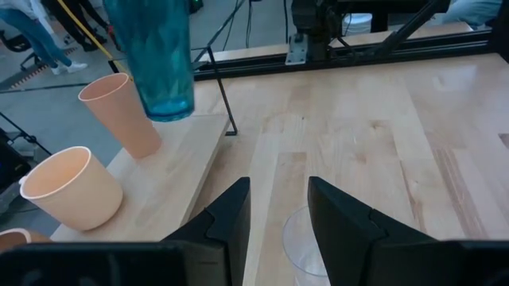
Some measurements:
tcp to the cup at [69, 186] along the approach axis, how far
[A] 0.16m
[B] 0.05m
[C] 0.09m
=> [A] 0.16m
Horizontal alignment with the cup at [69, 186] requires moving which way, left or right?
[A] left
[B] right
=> [A] left
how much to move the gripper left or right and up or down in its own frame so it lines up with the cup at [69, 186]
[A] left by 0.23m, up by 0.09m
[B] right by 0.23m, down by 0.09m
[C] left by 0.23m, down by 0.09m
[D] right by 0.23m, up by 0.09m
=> [C] left by 0.23m, down by 0.09m
